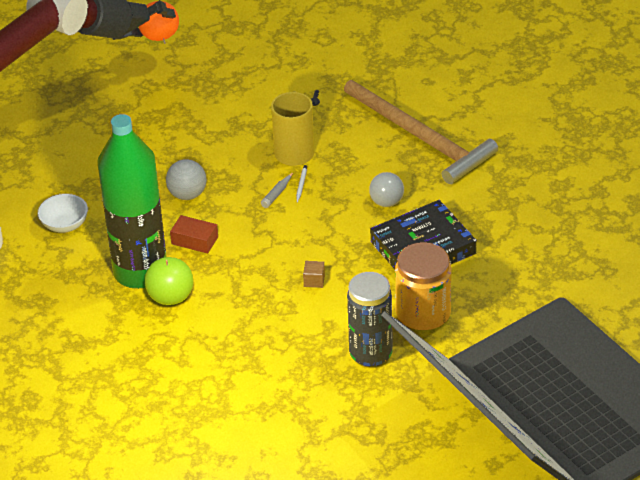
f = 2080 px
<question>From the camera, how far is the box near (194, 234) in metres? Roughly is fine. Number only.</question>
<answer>3.3</answer>
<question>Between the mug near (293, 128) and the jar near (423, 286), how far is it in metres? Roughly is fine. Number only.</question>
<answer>0.4</answer>
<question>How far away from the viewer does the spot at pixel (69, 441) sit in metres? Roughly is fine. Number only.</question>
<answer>3.1</answer>
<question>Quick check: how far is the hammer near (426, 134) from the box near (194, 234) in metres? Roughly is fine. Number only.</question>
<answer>0.5</answer>
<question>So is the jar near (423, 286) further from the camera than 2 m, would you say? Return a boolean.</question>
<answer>True</answer>
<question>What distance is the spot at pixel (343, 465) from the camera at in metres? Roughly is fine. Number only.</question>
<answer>3.0</answer>
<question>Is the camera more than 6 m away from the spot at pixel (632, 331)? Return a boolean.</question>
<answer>False</answer>
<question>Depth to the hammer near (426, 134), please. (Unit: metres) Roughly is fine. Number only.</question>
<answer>3.5</answer>
